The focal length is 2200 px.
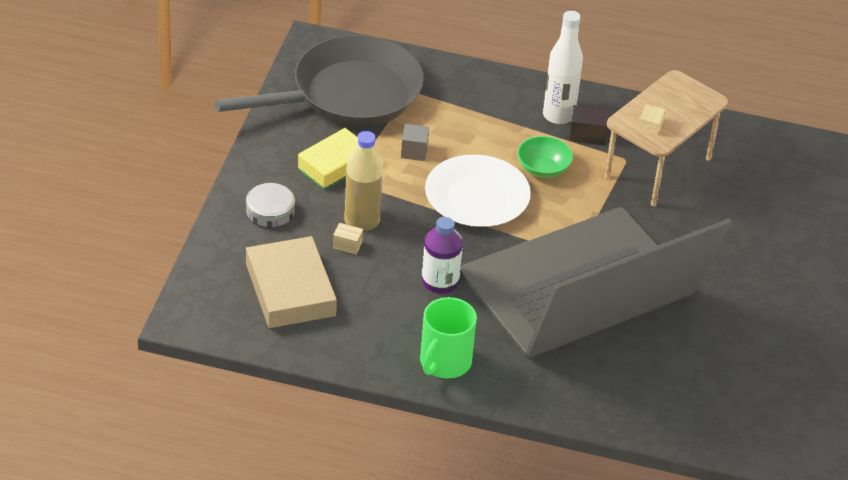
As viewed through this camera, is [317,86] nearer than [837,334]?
No

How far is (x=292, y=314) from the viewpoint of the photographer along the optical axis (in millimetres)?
3677

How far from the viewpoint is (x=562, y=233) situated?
387.3 cm

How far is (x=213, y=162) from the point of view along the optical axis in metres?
5.26

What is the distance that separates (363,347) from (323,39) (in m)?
0.81

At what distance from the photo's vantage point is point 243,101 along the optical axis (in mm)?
3998

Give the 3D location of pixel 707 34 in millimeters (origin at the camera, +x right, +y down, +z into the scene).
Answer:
(736, -533, 5723)

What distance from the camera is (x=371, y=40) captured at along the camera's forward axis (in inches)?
164.77

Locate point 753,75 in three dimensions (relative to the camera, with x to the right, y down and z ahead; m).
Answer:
(0.839, -0.419, 5.613)

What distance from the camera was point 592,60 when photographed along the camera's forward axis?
5.62 m

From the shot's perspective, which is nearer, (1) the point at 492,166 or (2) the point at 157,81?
(1) the point at 492,166

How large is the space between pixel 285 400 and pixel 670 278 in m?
1.29

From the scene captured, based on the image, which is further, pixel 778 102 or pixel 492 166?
pixel 778 102

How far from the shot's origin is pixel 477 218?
3.90 metres

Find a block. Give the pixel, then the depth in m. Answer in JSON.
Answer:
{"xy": [347, 238], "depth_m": 3.804}

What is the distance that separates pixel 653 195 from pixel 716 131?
182 millimetres

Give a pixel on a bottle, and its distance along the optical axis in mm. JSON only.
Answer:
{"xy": [364, 184], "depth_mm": 3790}

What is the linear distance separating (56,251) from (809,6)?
212.9 cm

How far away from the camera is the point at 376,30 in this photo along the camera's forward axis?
5657 mm
